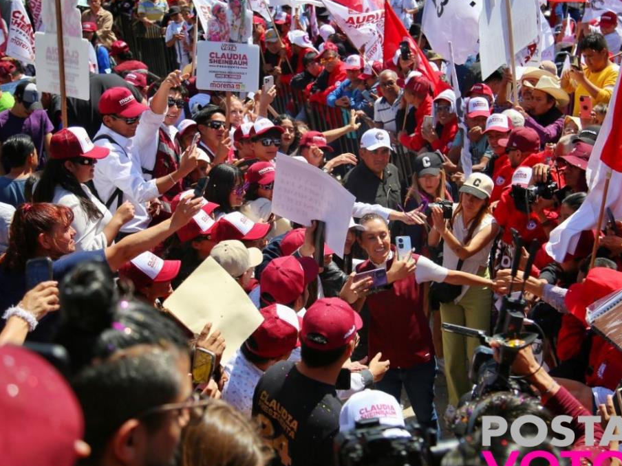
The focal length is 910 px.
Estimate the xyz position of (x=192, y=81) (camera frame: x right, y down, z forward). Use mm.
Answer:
(-1593, -2038, 12298)

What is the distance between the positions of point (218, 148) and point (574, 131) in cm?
293

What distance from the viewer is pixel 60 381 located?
1380 millimetres

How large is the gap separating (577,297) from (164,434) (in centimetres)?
289

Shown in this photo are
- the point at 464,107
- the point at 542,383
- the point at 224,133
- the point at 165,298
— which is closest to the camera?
the point at 542,383

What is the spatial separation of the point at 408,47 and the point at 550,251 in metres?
5.57

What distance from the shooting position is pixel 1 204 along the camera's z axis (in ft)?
17.4

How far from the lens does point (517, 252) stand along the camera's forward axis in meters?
3.70

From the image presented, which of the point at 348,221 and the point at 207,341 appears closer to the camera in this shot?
the point at 207,341

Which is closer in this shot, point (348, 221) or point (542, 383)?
point (542, 383)

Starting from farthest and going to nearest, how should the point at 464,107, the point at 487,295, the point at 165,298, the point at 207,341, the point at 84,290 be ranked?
the point at 464,107 > the point at 487,295 > the point at 165,298 > the point at 207,341 > the point at 84,290

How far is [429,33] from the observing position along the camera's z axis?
9.65 metres

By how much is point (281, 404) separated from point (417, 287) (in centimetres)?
236

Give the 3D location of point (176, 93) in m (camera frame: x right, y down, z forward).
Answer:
(-1.40, -1.46, 9.52)

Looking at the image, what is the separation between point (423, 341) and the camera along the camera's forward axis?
5.59 meters

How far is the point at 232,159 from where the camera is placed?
803 centimetres

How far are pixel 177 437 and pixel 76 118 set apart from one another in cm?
659

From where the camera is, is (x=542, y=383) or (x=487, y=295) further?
(x=487, y=295)

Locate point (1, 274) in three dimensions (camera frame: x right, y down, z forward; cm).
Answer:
(-130, 17, 389)

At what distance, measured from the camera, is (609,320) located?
153 inches

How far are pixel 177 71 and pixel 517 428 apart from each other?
5.76m

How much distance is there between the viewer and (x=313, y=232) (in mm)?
5175

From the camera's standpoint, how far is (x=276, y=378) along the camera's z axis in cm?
357
